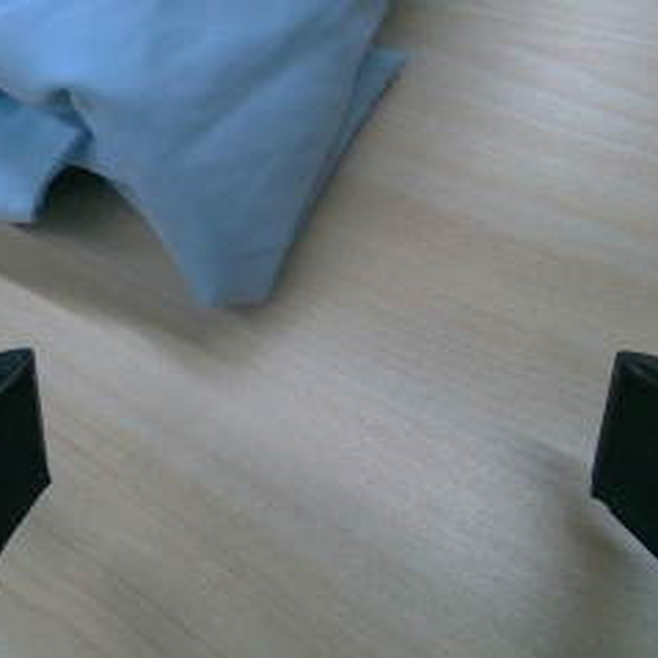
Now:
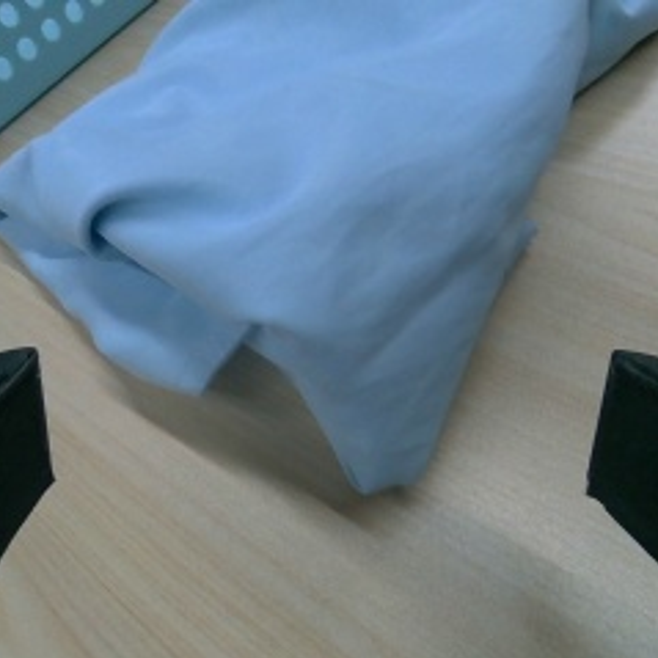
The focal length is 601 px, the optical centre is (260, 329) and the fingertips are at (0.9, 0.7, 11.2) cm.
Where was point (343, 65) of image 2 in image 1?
out of view
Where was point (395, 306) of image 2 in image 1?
[222, 82]
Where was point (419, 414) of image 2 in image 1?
[261, 212]
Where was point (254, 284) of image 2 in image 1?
[54, 45]
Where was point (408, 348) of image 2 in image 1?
[241, 132]
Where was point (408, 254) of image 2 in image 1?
[237, 25]
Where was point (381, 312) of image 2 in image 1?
[206, 85]
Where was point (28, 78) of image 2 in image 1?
out of view
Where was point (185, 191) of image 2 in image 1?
out of view
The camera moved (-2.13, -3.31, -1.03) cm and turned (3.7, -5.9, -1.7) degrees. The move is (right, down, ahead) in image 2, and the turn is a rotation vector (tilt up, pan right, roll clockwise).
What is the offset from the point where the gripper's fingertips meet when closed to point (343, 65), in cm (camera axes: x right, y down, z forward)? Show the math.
Same point in image 1: out of view, so can't triangulate
Depth ~ 17.4 cm
Right of the camera = (x - centre x) * depth / focal length = (343 - 260) * 17.4 / 601 = 2.4 cm
Down from the camera = (y - centre y) * depth / focal length = (65 - 329) * 17.4 / 601 = -7.6 cm
Offset = (right, down, depth) - fingertips = (2.4, -7.6, 17.4) - (0.9, 0.7, 11.2) = (1.5, -8.3, 6.2) cm
Between the fingers? no
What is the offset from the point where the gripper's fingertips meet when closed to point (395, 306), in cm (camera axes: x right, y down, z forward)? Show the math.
Same point in image 1: (222, 82)
Lens distortion: small
With the camera's turn undone = (222, 82) rotated by (-3.7, 5.9, 1.7) degrees = (291, 126)
Disparity in y = 126 - 306 = -180 px
Pixels from centre = 126 - 329 = -203 px
Depth = (focal length * move down - pixels from centre * move ahead) / disparity = (601 * (-3.31) - (-203) * (-1.03)) / (-180) = (-1989.31 - 209.09) / (-180) = -2198.4 / (-180) = 12.2 cm
Right of the camera = (x - centre x) * depth / focal length = (395 - 260) * 12.2 / 601 = 2.7 cm
Down from the camera = (y - centre y) * depth / focal length = (306 - 329) * 12.2 / 601 = -0.5 cm
Offset = (right, down, depth) - fingertips = (2.7, -0.5, 12.2) - (0.9, 0.7, 11.2) = (1.8, -1.2, 1.0) cm
Between the fingers? maybe
